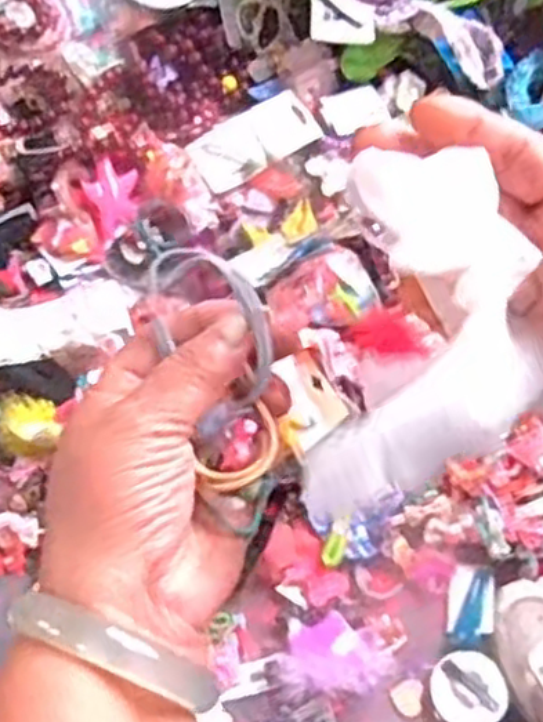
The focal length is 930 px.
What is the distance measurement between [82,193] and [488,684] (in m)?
0.596

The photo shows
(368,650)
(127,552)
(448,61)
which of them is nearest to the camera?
(127,552)

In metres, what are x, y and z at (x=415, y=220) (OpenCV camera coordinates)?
(0.045, -0.044, 0.290)

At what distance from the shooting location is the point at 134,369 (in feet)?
1.130

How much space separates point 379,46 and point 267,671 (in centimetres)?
63.9

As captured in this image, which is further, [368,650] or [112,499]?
[368,650]

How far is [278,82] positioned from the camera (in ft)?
3.327

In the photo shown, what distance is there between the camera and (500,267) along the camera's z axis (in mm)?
301

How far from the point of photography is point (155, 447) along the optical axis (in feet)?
1.000

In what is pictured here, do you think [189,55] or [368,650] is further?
[189,55]

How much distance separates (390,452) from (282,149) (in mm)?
705

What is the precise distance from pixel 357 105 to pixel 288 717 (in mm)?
604

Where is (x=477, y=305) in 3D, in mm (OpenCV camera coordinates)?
(67, -18, 300)

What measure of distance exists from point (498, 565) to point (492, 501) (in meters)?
0.057

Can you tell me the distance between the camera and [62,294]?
0.922 metres

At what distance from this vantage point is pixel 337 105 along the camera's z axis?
96.9cm

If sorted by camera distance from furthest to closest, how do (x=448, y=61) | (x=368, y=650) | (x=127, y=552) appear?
(x=448, y=61) → (x=368, y=650) → (x=127, y=552)

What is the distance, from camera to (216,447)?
1.054ft

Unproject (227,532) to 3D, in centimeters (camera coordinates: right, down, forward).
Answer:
(-1.5, 6.0, 32.4)

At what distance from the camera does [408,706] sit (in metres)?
0.784

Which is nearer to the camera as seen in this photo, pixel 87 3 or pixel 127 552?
pixel 127 552

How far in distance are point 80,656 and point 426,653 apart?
0.598 metres

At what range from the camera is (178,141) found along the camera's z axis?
0.977 metres
